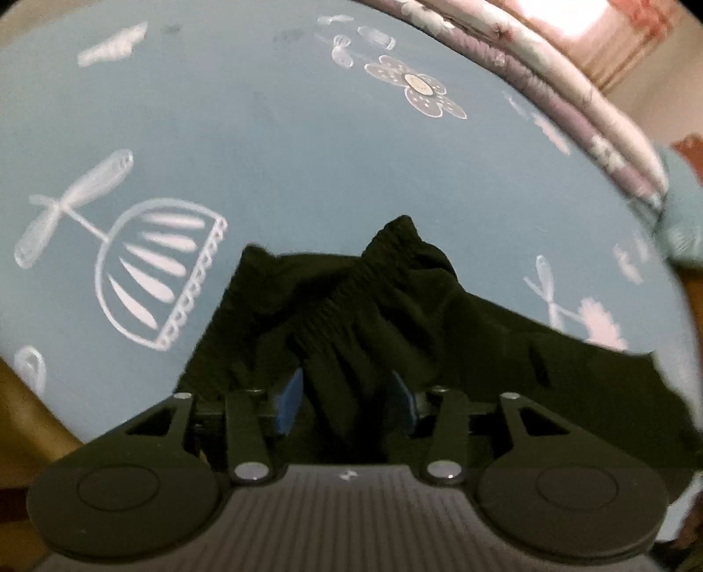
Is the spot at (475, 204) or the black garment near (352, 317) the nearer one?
black garment near (352, 317)
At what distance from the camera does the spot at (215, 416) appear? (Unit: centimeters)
8.5
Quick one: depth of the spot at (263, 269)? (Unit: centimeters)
17.7
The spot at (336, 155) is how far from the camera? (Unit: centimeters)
27.9
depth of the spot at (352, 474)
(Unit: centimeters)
6.2
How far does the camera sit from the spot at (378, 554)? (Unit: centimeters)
4.1
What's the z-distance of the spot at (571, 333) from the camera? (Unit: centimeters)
30.5
